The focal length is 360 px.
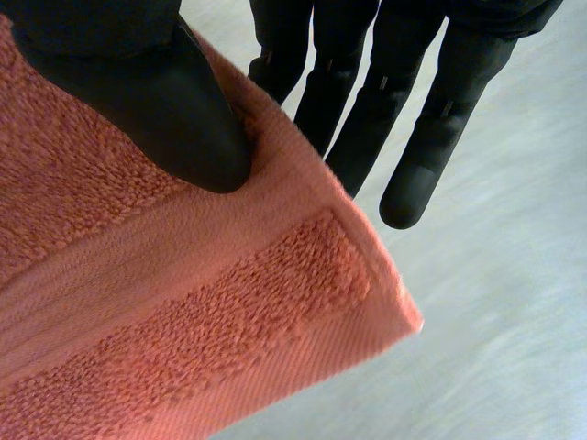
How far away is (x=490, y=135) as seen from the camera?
28.21 inches

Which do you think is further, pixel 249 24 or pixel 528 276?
pixel 528 276

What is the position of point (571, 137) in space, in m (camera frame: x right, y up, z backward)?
(0.606, 0.171, -0.771)

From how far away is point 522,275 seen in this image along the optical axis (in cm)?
80.8

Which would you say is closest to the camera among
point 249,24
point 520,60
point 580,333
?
point 249,24

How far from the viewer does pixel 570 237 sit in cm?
83.2

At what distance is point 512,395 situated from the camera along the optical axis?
873 millimetres

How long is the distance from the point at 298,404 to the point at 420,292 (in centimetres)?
32.9

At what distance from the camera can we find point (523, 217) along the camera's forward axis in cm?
77.5

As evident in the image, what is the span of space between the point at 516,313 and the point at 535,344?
11.5 cm

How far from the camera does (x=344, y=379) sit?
2.365 ft

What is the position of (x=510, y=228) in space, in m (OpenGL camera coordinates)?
(0.473, -0.025, -0.772)

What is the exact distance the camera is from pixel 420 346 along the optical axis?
0.763 m

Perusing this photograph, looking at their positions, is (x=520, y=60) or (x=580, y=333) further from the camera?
(x=580, y=333)

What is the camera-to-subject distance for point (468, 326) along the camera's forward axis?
79.1 cm

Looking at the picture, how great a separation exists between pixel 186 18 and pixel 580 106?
802 mm

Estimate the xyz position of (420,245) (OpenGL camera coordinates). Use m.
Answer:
(0.257, -0.056, -0.714)

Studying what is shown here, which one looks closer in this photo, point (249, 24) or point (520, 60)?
point (249, 24)

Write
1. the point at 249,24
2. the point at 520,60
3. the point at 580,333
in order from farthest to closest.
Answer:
the point at 580,333 > the point at 520,60 > the point at 249,24

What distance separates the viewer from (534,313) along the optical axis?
33.17 inches

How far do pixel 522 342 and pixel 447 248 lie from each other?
0.348 metres

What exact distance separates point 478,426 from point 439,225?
529mm

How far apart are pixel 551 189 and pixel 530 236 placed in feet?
0.369
